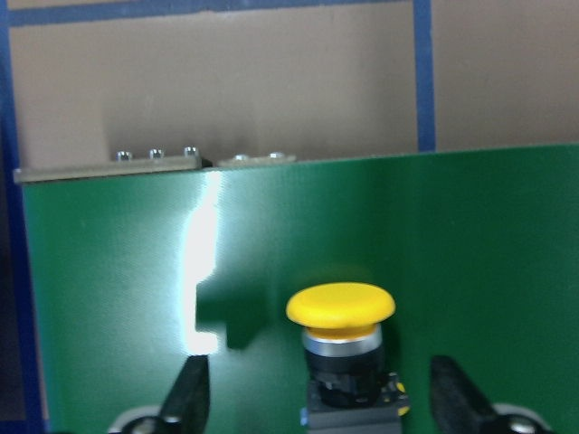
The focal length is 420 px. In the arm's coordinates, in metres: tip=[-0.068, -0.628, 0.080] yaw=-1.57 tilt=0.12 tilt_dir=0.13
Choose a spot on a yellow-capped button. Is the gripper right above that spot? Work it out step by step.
Yellow-capped button: at (345, 305)
Going straight down, the gripper lands at: (324, 369)
Offset right in the image: about 0.008 m
Offset up in the image: about 0.025 m
Image right, in the arm's axes = (cos(yaw), sin(yaw)) = (cos(-1.57), sin(-1.57)) = (0.001, -1.000)
Image up, in the arm's axes = (-sin(yaw), cos(yaw)) = (1.000, 0.001)
Move = offset right * image right + offset up * image up = 0.008 * (0.001, -1.000) + 0.025 * (1.000, 0.001) = (0.025, -0.008) m
Goal = tip + move = (-0.068, -0.628) + (0.025, -0.008) = (-0.043, -0.636) m
Distance to move = sqrt(0.025^2 + (-0.008)^2) = 0.026 m
Lined up (within 0.02 m)? 0.026 >= 0.02, so no
